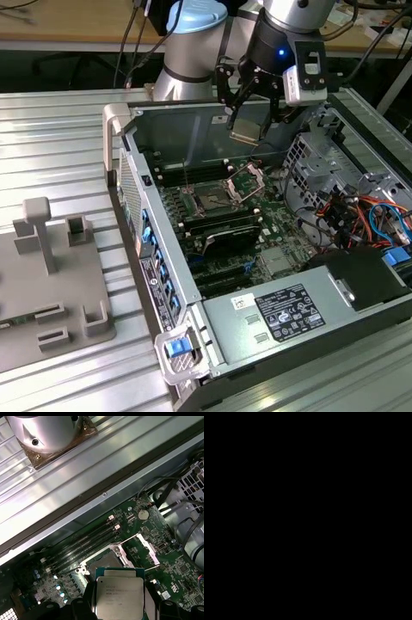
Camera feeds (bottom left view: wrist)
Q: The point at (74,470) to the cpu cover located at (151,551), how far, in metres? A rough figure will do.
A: 0.23
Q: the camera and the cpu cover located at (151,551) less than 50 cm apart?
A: Yes
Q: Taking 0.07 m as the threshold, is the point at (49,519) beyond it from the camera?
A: Yes
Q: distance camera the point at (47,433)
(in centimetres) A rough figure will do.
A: 31
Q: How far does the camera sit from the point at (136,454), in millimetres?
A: 356
